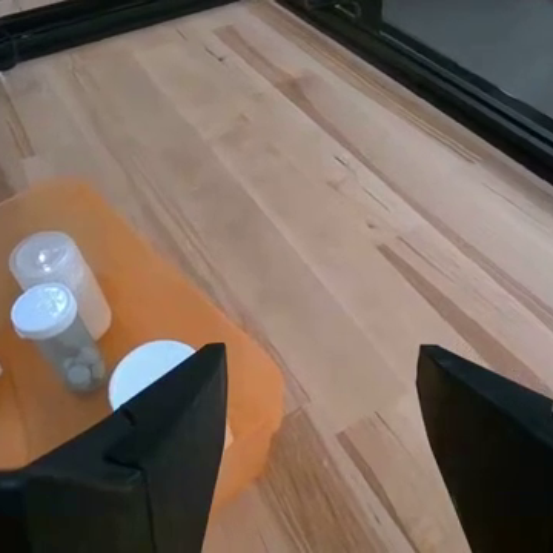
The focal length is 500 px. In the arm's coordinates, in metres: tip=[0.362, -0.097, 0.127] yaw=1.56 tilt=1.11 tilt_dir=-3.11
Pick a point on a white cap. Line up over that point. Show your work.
White cap: pixel (46, 307)
Where the gripper would land: (338, 542)
Offset right in the image ≈ -0.119 m
Offset up in the image ≈ 0.078 m
Image right, in the arm's axes = (cos(yaw), sin(yaw)) = (cos(1.56), sin(1.56)) = (0.011, 1.000)
Image up, in the arm's axes = (-sin(yaw), cos(yaw)) = (-1.000, 0.011)
Move = offset right × image right + offset up × image up = -0.119 × (0.011, 1.000) + 0.078 × (-1.000, 0.011) = (-0.079, -0.118) m
Goal = tip + move = (0.362, -0.097) + (-0.079, -0.118) = (0.283, -0.215) m
Distance to move = √((-0.079)² + (-0.118)²) = 0.142 m
Lined up already (within 0.02 m)? 0.142 ≥ 0.02, so no
